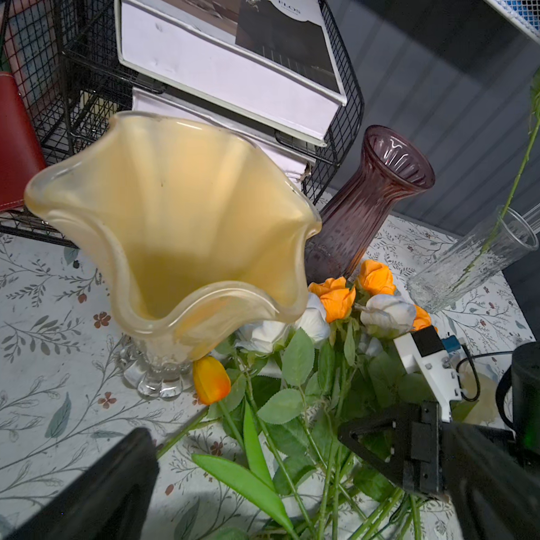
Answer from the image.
Query: Is the yellow vase at column 191, row 222 located at a straight-line distance of at most 80 millimetres from the gripper's fingertips? (yes/no)
Result: No.
Query: To close up the space between the gripper and the dark purple vase at column 392, row 175, which way should the gripper move sideways?
Result: Right.
Query: Would the fingertips overshoot the level of the dark purple vase at column 392, row 175 were the gripper moved 400 millimetres forward along its axis? (yes/no)
Result: Yes.
